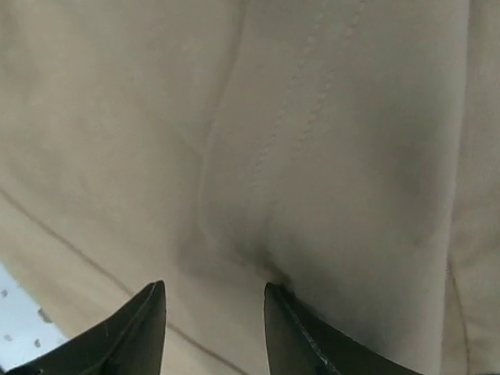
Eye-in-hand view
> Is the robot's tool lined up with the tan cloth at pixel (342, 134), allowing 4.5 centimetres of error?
No
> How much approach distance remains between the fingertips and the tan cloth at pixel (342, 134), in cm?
0.9 centimetres
